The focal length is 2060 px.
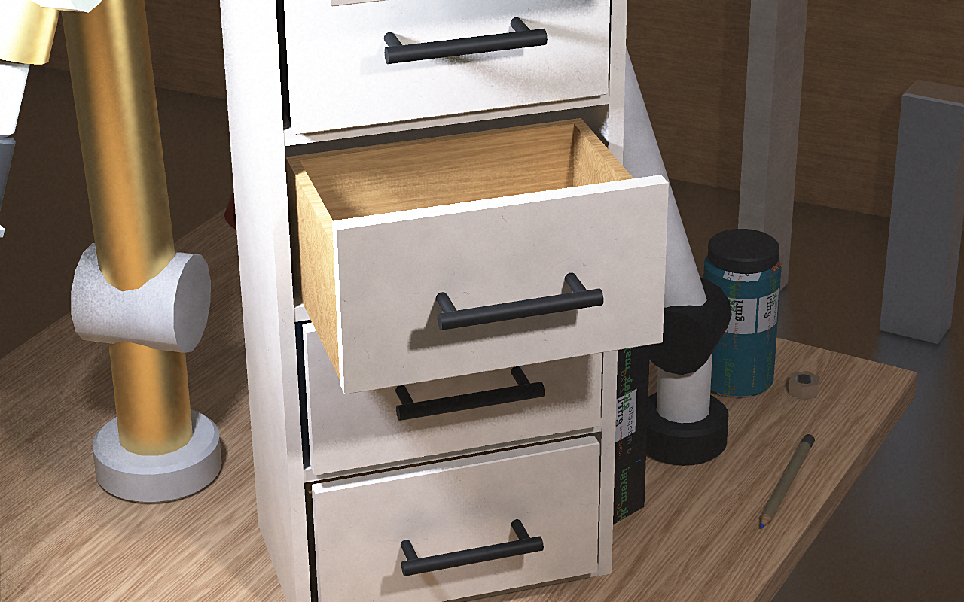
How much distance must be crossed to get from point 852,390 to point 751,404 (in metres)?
0.096

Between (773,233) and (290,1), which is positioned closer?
(290,1)

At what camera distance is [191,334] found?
1.672 meters

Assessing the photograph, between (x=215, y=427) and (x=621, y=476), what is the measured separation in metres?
0.354

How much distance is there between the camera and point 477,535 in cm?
155.0

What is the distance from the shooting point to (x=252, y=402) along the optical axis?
5.282 feet

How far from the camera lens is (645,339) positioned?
137.1 cm

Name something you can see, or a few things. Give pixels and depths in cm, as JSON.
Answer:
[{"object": "pen", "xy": [786, 480], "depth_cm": 171.7}]

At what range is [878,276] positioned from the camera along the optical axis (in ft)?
13.256

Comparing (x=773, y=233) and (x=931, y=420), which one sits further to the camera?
(x=773, y=233)

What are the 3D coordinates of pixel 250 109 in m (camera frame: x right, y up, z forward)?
(-0.159, 0.131, 1.410)

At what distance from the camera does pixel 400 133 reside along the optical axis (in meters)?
1.558

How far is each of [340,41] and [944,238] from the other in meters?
2.540

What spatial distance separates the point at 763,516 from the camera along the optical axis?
65.91 inches

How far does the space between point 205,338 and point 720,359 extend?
1.612 ft

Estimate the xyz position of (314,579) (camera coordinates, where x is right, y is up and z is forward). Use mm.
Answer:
(-127, -212, 1564)

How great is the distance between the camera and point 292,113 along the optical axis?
1351mm

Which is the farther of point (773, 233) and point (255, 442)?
point (773, 233)
